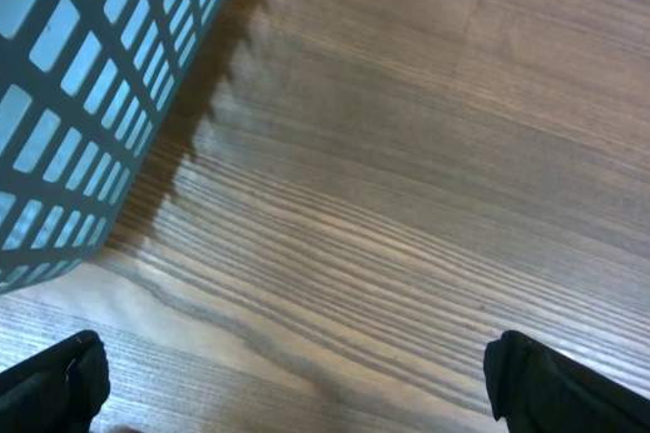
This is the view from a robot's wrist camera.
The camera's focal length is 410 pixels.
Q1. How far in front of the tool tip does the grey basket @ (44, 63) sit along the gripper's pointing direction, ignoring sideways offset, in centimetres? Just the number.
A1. 8.6

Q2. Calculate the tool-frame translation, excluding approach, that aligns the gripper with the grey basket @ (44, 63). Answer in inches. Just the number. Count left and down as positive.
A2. (+3.7, -2.2)

